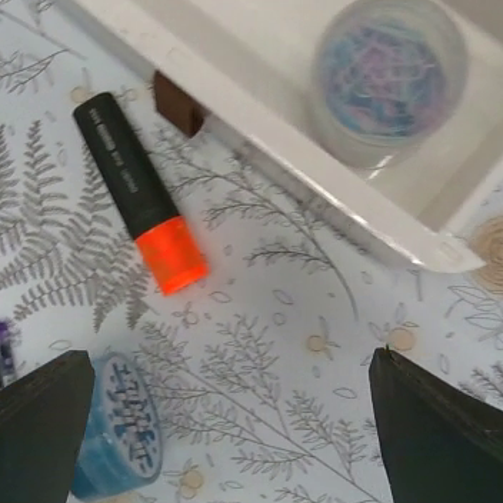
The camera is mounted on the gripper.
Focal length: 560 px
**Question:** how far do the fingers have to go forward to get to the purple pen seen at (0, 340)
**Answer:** 3.5 in

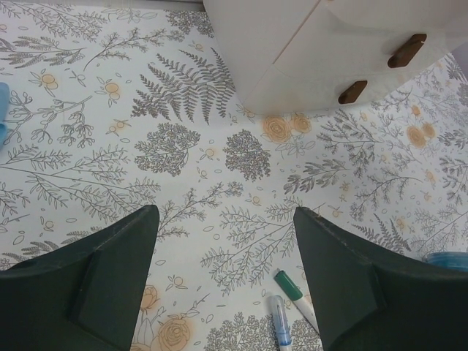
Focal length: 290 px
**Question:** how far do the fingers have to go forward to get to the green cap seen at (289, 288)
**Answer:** 0.7 in

